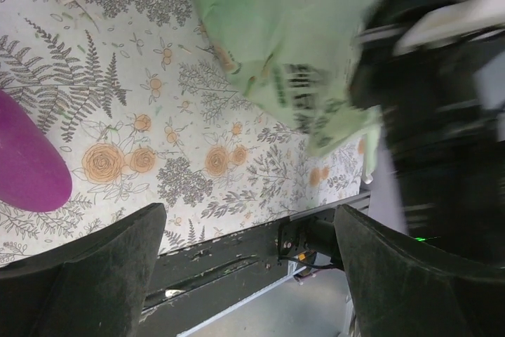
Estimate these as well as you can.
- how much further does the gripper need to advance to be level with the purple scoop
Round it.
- 6 centimetres.
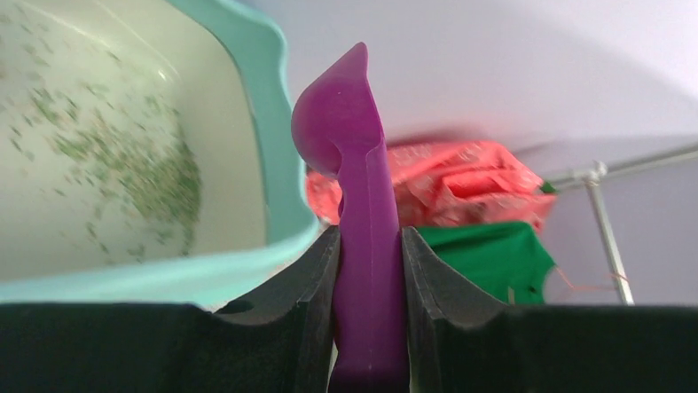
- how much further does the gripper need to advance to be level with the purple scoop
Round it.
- 5 centimetres.
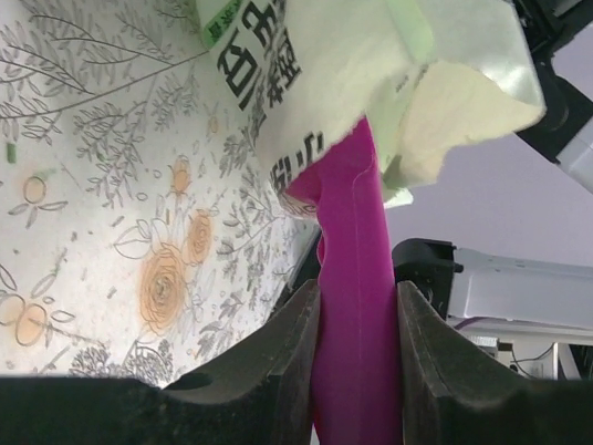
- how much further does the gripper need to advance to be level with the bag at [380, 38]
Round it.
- 6 centimetres.
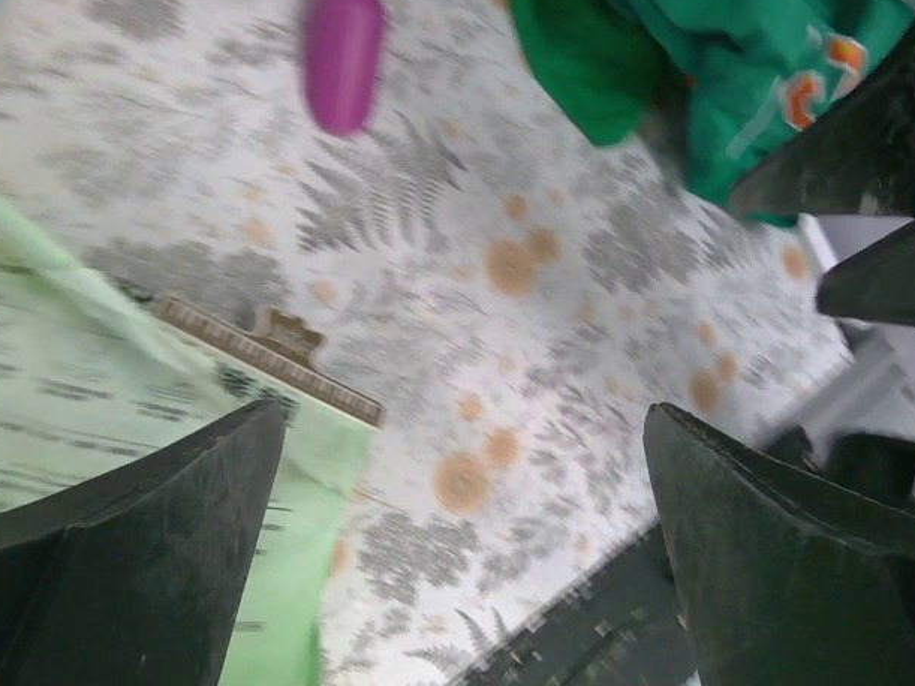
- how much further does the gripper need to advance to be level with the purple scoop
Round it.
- 37 centimetres.
